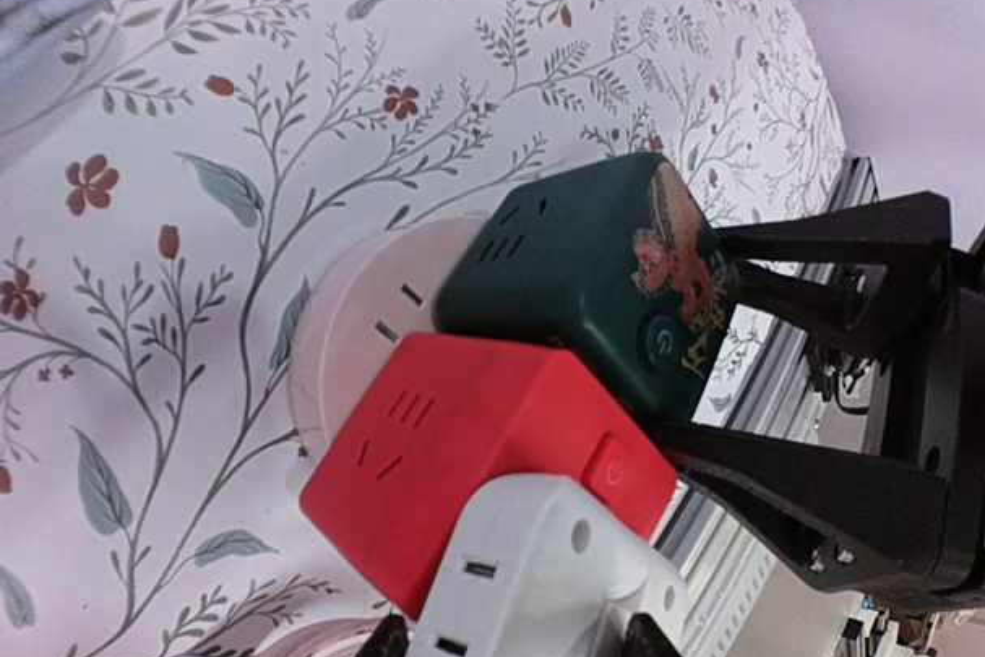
Using the usual image convention with the origin at the top-left corner, which has a smaller row index: the red cube socket located at (460, 412) or the white plug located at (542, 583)?
Answer: The red cube socket
If you stuck a marker halfway between the white plug and the pale pink round socket located at (374, 299), which side of the marker would the pale pink round socket located at (374, 299) be on, left or right?
Answer: Left
In a depth map coloured red for near and blue for far, would the white plug be redder than the pale pink round socket located at (374, 299)?
Answer: Yes
If the pale pink round socket located at (374, 299) and the white plug are sorted by x with reverse=False, which ends up last, the white plug or the pale pink round socket located at (374, 299)?
Answer: The white plug
